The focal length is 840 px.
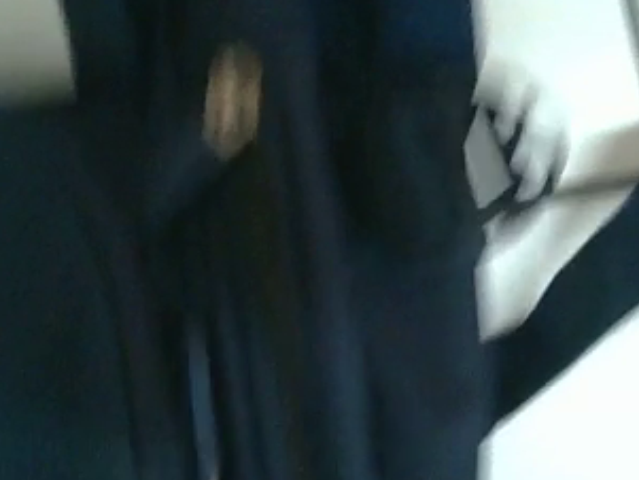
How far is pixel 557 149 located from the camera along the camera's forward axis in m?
0.21

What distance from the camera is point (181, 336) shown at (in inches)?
7.77

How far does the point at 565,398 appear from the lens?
0.675 feet

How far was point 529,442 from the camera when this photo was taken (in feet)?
0.67

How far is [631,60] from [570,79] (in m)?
0.02

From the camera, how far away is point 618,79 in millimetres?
216

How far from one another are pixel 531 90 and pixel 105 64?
0.342 feet

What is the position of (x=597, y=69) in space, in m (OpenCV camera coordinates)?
(0.074, -0.046, 0.216)

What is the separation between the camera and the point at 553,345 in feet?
0.67

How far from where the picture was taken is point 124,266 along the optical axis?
19.6cm

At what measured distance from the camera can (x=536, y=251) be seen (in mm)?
209

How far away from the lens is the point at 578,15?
217mm

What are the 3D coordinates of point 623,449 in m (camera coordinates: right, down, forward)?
(0.077, 0.054, 0.205)

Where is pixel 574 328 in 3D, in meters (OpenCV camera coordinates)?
(0.064, 0.022, 0.204)
